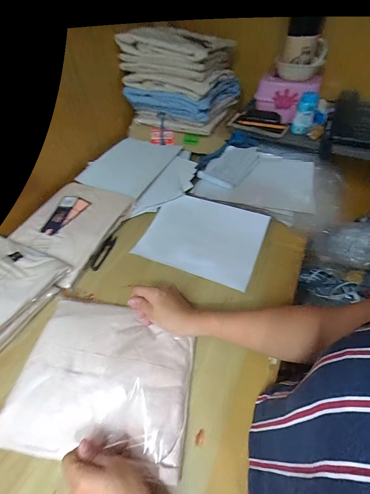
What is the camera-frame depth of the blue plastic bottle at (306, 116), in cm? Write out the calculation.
Edge pixels: (312, 91), (298, 135)
Actual span across the view ≈ 13.1 cm
Span in the image = √((312 − 298)² + (135 − 91)²) = 46 px
Focal length ≈ 250 px
Depth = focal length × actual span / span in the image = 250 × 13.1 / 46 = 71.2 cm
